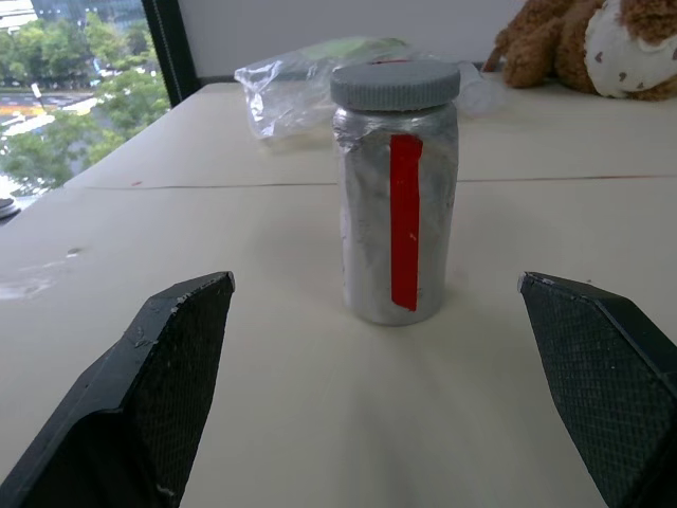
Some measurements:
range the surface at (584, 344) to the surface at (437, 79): 4.2 inches.
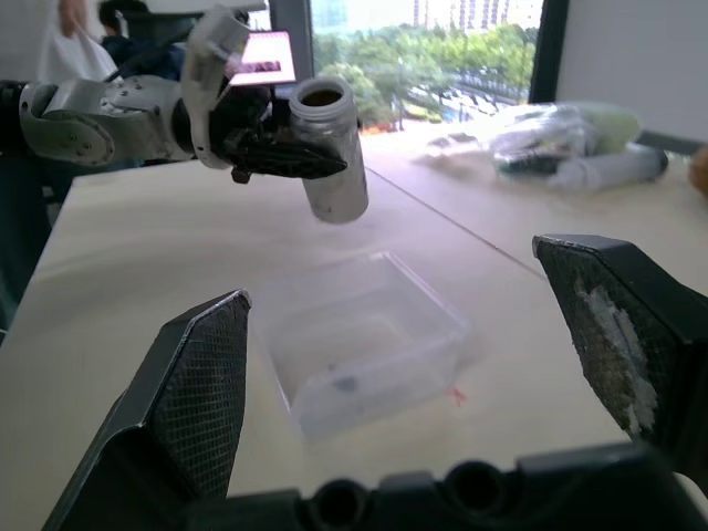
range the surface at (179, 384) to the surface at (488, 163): 24.5 inches.
